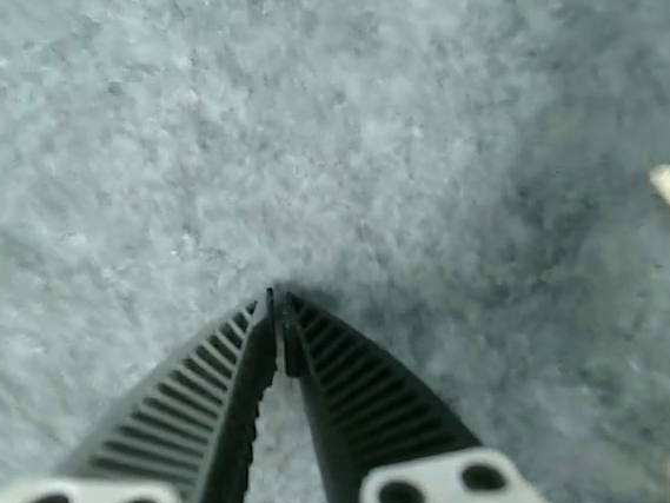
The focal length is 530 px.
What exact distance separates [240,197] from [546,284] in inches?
2.75

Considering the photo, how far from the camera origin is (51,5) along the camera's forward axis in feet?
0.34

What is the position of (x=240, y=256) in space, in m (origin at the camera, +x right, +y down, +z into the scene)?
(-0.021, 0.001, 0.116)

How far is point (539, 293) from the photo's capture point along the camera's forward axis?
0.12 m

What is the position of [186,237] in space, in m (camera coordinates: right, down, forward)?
(-0.032, -0.003, 0.115)

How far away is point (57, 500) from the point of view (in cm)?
7.0

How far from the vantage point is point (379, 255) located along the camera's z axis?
0.12 m

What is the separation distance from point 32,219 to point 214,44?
0.179 ft

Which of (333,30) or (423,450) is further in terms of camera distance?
(333,30)

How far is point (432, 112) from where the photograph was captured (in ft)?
0.36

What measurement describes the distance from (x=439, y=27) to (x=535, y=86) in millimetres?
23

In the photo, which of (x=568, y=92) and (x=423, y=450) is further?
(x=568, y=92)

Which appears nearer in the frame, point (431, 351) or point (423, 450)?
point (423, 450)

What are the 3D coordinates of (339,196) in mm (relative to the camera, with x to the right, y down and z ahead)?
(1, -12, 114)

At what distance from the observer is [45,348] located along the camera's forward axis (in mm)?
121

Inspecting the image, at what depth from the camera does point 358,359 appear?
0.10 metres

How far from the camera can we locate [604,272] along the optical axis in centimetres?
11.8

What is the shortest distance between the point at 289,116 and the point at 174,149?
0.082 feet

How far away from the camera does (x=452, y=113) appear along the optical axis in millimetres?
110

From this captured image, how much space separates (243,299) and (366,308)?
28mm

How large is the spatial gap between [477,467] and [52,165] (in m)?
0.10
